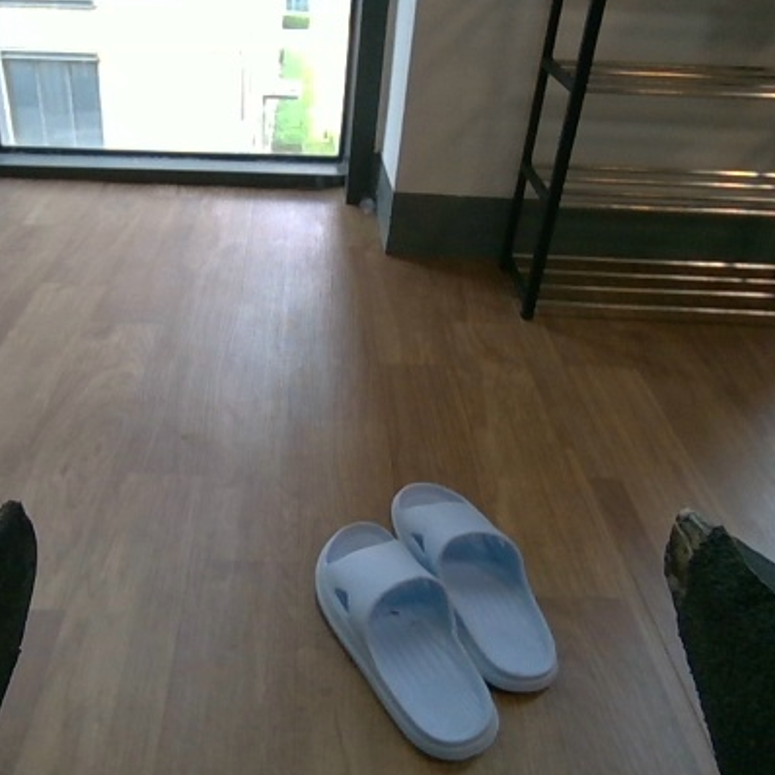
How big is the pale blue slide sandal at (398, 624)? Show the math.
Actual size ≈ 24.2 cm
Opposite edges: (337, 532), (482, 751)
Apparent size = √((482 - 337)² + (751 - 532)²) = 263 px
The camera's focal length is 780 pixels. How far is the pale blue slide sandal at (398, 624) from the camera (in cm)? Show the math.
Depth = focal length × actual size / apparent size = 780 × 24.2 / 263 = 71.8 cm
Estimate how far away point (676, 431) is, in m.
0.97
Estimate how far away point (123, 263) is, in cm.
137.9
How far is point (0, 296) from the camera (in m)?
1.26
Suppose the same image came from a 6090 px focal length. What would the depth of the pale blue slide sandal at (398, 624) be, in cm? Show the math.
Depth = focal length × actual size / apparent size = 6090 × 24.2 / 263 = 560.4 cm
